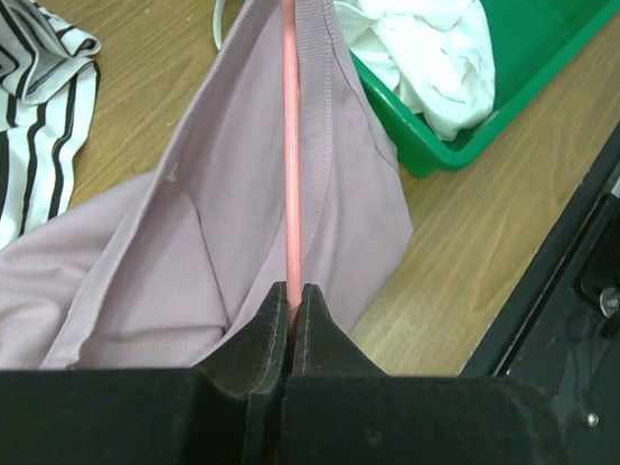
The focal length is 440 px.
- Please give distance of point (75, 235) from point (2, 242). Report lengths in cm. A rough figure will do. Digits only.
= 4
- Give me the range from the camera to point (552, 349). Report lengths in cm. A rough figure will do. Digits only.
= 35
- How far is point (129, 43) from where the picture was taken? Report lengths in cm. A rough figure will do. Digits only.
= 35
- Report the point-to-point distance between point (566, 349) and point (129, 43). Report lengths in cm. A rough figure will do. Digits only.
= 43
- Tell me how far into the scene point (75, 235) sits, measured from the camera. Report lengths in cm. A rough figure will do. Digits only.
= 27
